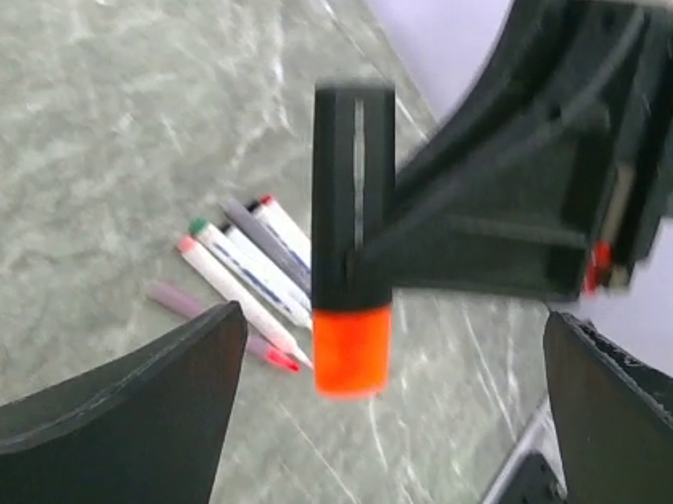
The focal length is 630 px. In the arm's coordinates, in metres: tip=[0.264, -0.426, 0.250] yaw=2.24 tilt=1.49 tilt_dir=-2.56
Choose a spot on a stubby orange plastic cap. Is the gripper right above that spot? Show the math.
Stubby orange plastic cap: pixel (350, 341)
Spot straight below the gripper: (57, 473)
Gap right in the image: about 0.024 m
Gap up in the image: about 0.017 m
Image right, in the arm's axes = (cos(yaw), sin(yaw)) = (cos(2.24), sin(2.24)) = (-0.620, 0.784)
Image up, in the arm's axes = (-sin(yaw), cos(yaw)) = (-0.784, -0.620)
Move = gap right * image right + gap up * image up = 0.024 * (-0.620, 0.784) + 0.017 * (-0.784, -0.620) = (-0.028, 0.008) m
New position = tip + move = (0.264, -0.426) + (-0.028, 0.008) = (0.236, -0.418) m
Distance to move = sqrt((-0.028)^2 + 0.008^2) = 0.029 m
Lined up (within 0.02 m)? 0.029 >= 0.02, so no
